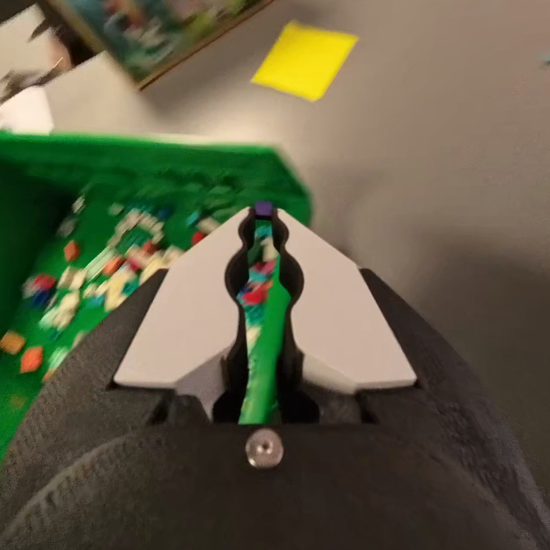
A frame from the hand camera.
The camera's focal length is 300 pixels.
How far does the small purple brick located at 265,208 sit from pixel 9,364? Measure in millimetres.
~316 mm.
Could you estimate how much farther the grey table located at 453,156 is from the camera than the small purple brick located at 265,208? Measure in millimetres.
~105 mm.
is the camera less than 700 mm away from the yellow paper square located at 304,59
Yes.
